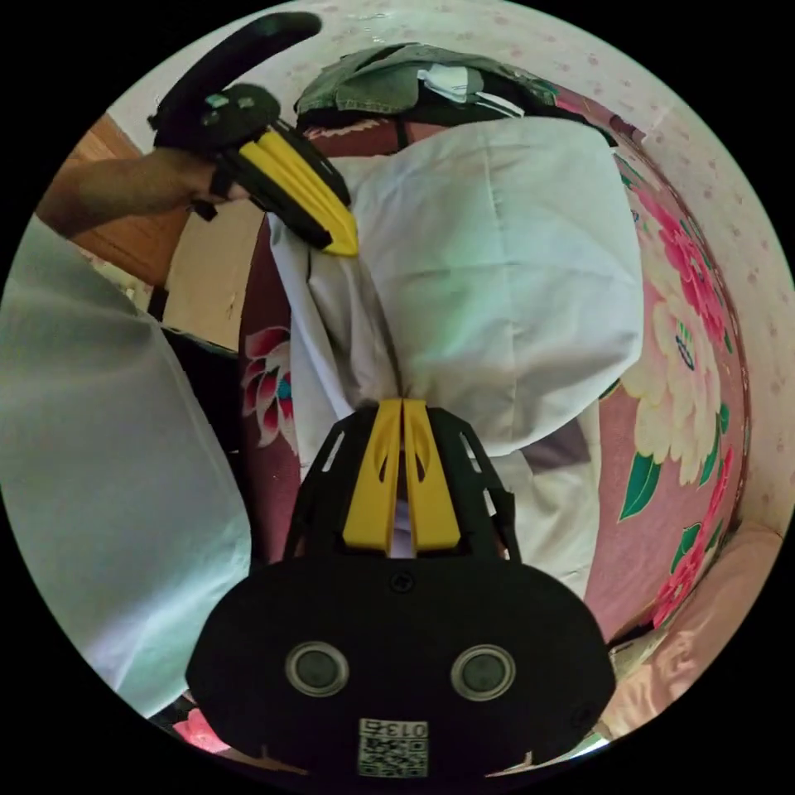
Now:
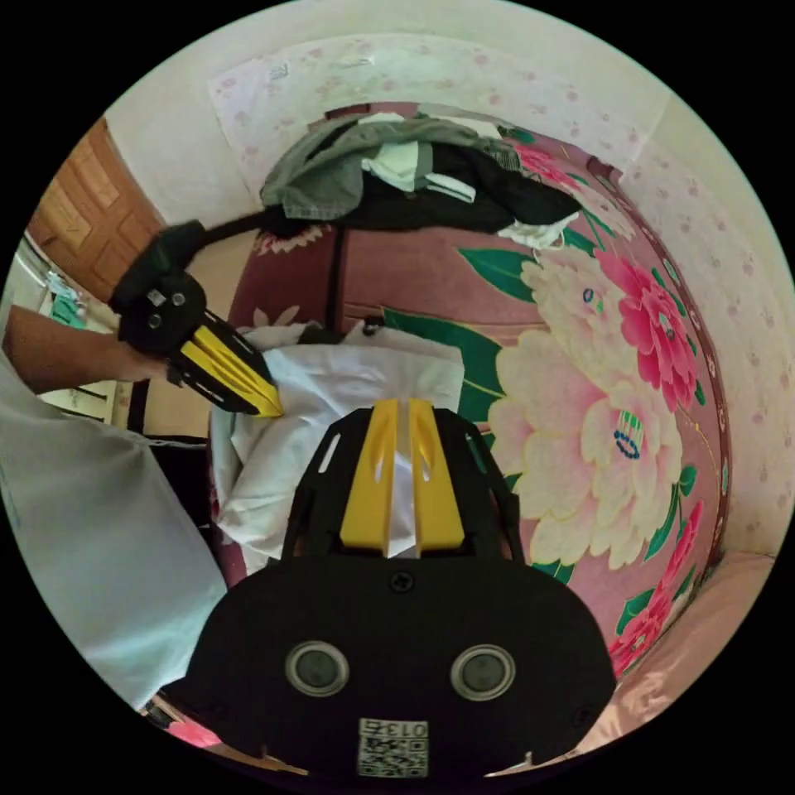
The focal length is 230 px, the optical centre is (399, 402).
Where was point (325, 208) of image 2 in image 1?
[382, 103]
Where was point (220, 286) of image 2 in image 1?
[230, 232]
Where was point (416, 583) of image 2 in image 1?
on the gripper
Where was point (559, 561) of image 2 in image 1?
[652, 457]
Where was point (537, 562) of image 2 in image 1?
[637, 453]
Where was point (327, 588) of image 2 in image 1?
on the gripper
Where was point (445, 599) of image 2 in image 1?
on the gripper
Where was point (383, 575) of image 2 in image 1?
on the gripper
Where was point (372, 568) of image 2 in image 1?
on the gripper
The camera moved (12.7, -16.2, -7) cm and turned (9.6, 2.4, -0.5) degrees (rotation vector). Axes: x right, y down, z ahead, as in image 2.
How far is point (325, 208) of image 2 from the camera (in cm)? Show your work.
Same point in image 1: (382, 103)
Lens distortion: too large to triangulate
Depth by eye ≈ 40.8 cm
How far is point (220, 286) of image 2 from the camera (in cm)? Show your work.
Same point in image 1: (230, 232)
Lens distortion: too large to triangulate
Depth by eye ≈ 143.9 cm
